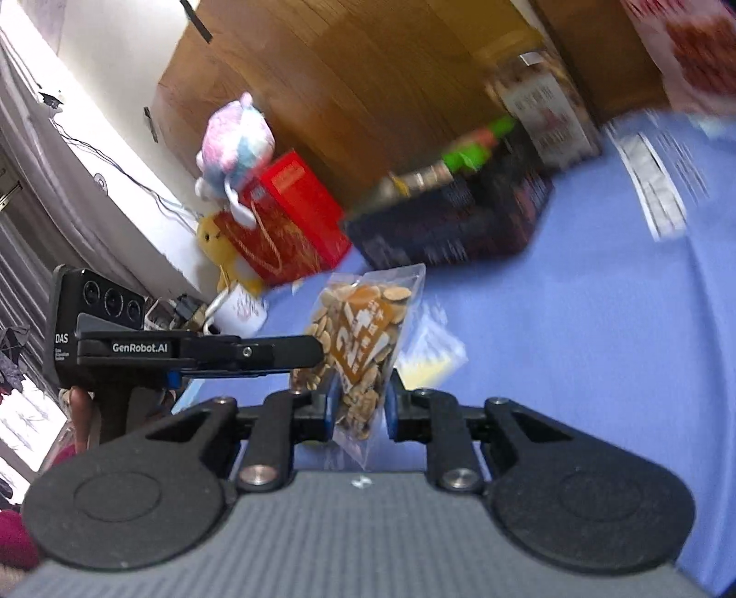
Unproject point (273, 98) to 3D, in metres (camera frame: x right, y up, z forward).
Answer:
(-0.149, 0.342, 0.511)

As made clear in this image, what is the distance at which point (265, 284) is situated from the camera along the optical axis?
711mm

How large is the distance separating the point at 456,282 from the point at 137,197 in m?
0.90

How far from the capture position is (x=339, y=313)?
0.17 meters

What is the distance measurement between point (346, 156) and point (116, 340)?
1.619 feet

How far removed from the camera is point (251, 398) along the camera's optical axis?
0.41 m

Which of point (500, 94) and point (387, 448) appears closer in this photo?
point (387, 448)

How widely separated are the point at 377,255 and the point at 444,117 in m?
0.23

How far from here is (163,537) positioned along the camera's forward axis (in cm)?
3.5

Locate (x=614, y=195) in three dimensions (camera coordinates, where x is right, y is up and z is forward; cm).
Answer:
(21.4, 8.3, 21.8)

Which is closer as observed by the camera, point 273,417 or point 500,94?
point 273,417

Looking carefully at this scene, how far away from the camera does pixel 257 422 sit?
0.08 meters

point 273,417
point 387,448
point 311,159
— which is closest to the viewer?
point 273,417

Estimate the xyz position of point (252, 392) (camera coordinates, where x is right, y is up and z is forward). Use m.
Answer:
(-0.137, -0.126, 0.415)

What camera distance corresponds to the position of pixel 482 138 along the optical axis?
1.048 ft

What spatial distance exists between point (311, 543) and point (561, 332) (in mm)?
189

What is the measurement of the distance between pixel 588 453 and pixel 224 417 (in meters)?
0.08

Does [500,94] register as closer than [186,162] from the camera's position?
Yes

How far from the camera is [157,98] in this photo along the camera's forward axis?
596 millimetres

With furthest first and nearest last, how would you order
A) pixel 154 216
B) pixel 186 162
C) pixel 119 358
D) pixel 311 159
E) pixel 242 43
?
1. pixel 154 216
2. pixel 186 162
3. pixel 311 159
4. pixel 242 43
5. pixel 119 358

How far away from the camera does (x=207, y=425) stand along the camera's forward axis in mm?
72

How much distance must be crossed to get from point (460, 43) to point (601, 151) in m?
0.22

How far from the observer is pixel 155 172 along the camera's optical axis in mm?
818
